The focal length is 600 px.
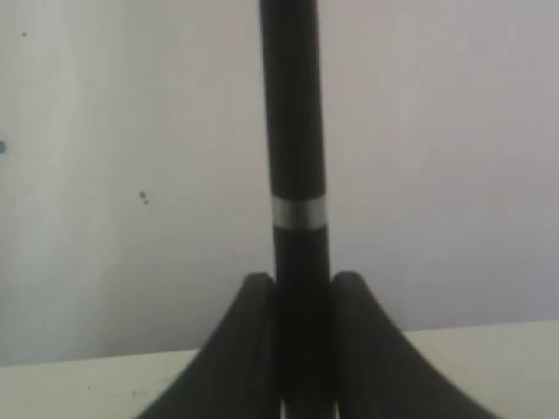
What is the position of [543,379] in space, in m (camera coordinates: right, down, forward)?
(0.173, 0.111, 0.402)

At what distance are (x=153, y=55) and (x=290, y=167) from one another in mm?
387

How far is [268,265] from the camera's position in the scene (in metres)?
0.53

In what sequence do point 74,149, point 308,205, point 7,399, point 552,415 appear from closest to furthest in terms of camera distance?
point 308,205, point 552,415, point 7,399, point 74,149

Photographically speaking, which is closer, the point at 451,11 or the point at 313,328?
the point at 313,328

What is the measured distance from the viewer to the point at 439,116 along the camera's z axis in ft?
1.57

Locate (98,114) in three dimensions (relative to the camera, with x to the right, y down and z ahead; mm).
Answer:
(-142, -75, 469)

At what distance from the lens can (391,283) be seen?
54.4 centimetres

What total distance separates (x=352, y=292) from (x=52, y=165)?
0.43 meters

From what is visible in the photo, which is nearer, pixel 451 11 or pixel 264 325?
pixel 264 325

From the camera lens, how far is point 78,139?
478 millimetres

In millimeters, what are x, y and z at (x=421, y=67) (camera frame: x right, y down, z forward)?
(112, -112, 461)

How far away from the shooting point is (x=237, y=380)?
8.3 cm

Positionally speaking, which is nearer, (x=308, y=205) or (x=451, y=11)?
(x=308, y=205)

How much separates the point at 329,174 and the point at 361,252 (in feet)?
0.26

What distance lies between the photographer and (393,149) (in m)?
0.49

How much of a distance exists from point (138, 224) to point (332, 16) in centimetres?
23.4

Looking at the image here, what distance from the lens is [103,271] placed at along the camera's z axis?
52.5 cm

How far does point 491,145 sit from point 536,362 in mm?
174

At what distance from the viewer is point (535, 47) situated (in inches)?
18.05

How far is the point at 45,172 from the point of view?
1.607 feet

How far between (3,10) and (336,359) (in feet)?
1.42

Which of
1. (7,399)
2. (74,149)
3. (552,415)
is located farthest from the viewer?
(74,149)
